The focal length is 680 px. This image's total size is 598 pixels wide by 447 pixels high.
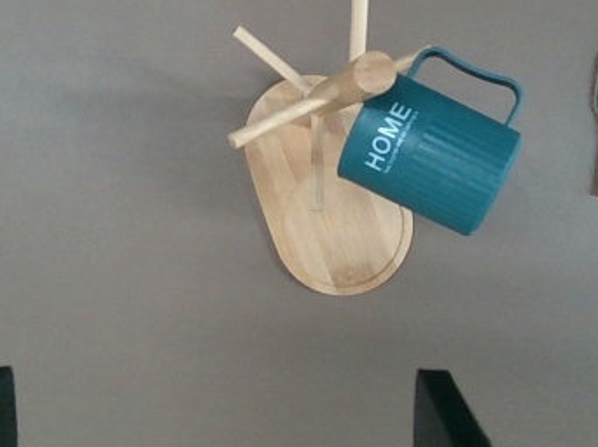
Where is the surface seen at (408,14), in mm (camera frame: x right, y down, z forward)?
(109, -210, 671)

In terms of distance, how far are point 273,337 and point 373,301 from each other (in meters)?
0.105

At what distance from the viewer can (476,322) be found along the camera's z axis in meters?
0.707

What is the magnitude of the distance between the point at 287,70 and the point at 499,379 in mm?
400

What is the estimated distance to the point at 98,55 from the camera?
0.626m

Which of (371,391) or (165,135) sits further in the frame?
(371,391)

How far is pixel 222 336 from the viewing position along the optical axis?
66.8 centimetres

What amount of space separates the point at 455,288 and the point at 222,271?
23.4cm

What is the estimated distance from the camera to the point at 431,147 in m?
0.420

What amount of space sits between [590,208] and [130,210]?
46.6 cm

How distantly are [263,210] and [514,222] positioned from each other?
0.258m

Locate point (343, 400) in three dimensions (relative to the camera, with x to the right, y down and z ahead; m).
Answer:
(0.042, 0.173, 0.692)

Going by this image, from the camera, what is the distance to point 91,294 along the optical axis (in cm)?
64.5

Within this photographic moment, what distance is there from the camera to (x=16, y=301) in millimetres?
634

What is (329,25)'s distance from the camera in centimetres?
65.9

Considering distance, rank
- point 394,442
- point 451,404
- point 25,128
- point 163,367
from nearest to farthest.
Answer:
point 451,404 → point 25,128 → point 163,367 → point 394,442

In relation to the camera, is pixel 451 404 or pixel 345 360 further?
pixel 345 360

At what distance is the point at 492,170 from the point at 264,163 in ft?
0.910

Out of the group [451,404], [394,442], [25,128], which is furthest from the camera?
[394,442]

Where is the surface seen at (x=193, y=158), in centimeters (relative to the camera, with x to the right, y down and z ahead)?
(-10.3, -6.4, 64.9)

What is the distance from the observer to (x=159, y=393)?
0.663m

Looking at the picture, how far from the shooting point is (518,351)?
717 millimetres
